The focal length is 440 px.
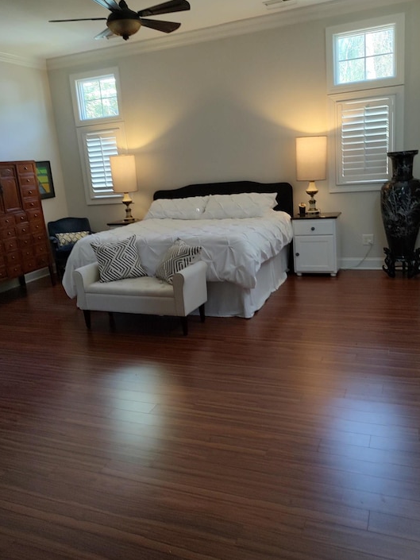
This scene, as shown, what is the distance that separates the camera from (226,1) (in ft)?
15.1

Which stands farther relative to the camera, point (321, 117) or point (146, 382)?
point (321, 117)

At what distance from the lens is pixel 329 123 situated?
5.31 meters

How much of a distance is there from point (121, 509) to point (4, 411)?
1330mm

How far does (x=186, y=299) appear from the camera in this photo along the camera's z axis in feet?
12.1

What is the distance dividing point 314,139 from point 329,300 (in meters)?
1.95

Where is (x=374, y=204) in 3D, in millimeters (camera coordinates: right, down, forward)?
(1957, -900, 5311)

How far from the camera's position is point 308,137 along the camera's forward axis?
5.30 meters

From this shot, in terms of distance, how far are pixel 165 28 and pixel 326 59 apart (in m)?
2.05

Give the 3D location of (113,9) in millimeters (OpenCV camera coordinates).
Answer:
(-824, -2301, 3702)

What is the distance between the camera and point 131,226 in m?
5.20

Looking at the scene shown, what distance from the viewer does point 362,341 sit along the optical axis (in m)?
3.41

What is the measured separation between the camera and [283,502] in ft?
6.15

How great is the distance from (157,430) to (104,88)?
5463 millimetres

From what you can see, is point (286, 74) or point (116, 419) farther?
point (286, 74)

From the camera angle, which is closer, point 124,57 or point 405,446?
point 405,446

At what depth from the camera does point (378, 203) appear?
529cm

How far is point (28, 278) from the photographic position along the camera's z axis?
20.5 feet

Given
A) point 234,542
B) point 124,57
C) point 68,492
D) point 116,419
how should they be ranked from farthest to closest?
point 124,57
point 116,419
point 68,492
point 234,542

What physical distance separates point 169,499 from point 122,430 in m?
0.64

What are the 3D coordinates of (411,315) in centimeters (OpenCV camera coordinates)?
(172, 30, 383)

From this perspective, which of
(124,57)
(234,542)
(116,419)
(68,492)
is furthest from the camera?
(124,57)

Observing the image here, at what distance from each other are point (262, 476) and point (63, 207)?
5.87 meters
